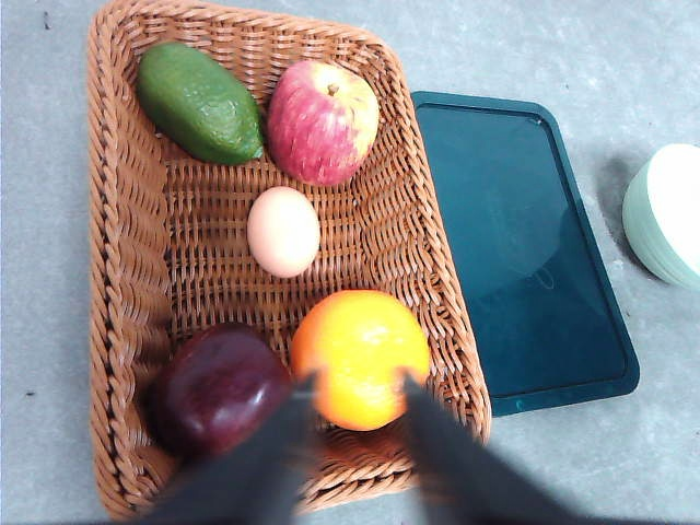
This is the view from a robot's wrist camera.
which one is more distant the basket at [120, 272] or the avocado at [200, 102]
The farther one is the avocado.
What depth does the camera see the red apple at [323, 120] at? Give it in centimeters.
29 cm.
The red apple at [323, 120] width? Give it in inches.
I'd say 3 in.
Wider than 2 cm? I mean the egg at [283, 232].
Yep
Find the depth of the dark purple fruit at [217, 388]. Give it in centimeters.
I'd estimate 23 cm.
